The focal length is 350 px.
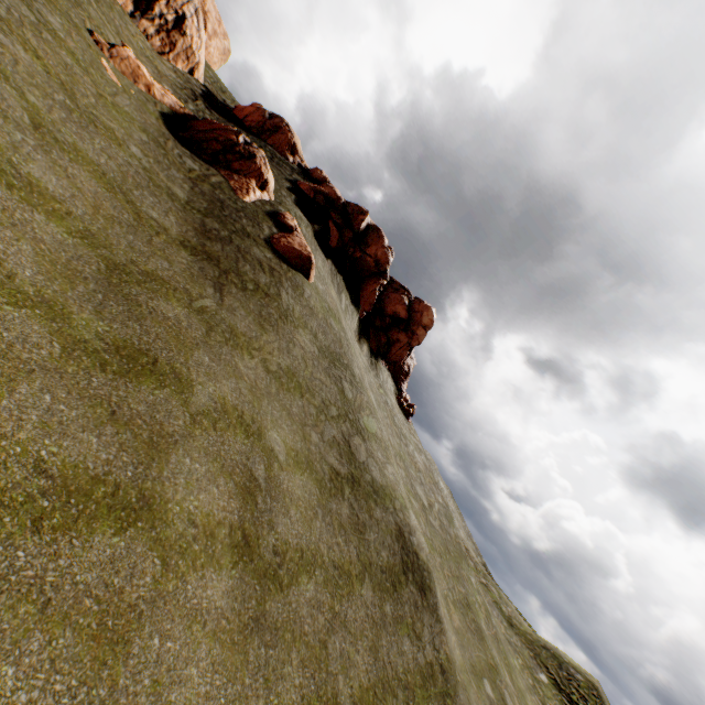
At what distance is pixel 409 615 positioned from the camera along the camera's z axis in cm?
1343

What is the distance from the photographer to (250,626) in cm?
774

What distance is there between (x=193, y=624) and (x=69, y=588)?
2455mm

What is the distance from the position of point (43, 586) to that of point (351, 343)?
1987 cm

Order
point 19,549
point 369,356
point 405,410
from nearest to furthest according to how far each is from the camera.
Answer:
point 19,549, point 369,356, point 405,410

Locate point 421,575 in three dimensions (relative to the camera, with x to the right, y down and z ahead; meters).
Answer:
(2.99, 9.69, 15.32)

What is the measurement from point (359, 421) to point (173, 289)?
36.0 feet

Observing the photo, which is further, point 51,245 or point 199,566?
point 51,245

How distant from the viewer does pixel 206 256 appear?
43.5 feet

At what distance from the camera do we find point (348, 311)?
90.6 ft

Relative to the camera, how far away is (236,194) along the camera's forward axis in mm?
18719

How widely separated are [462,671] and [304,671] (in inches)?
450

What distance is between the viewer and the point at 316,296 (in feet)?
63.7

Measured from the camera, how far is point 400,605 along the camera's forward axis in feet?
43.7

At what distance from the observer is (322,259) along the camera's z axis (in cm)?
2419

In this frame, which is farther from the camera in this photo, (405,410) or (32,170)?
(405,410)

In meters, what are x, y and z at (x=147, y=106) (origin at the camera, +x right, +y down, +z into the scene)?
(-10.07, -12.07, 17.28)

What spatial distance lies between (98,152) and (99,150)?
19 cm

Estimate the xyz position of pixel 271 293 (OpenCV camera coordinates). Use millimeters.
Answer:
(-3564, -2594, 15516)

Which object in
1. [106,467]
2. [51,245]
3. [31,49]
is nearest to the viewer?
[106,467]

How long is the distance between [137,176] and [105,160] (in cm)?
129

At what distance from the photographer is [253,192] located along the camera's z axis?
20.0 metres

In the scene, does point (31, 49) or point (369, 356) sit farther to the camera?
point (369, 356)
